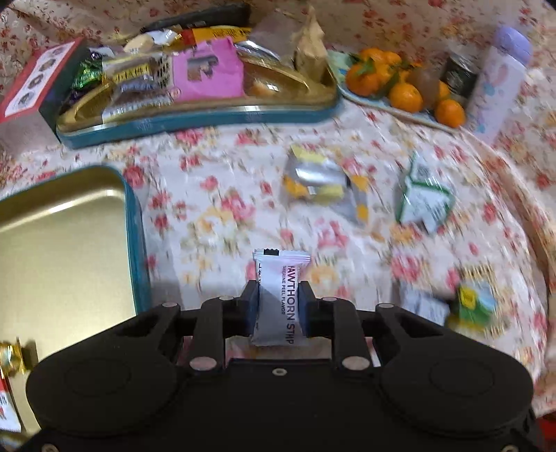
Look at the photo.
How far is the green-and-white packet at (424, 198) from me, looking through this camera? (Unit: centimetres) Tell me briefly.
Its depth is about 19.4cm.
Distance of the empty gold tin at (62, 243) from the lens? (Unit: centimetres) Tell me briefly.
15.8cm or so.
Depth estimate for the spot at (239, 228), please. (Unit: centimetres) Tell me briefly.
Its depth is about 18.8cm.
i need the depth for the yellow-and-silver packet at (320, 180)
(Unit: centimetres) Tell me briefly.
Close to 19.4cm.
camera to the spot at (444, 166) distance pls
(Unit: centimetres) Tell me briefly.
Estimated at 23.4cm.
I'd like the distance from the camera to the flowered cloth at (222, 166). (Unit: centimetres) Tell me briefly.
The depth is 20.7cm.
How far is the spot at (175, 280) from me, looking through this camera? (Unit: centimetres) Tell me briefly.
Around 16.5cm.
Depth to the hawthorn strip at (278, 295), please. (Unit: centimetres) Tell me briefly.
Around 13.6cm.
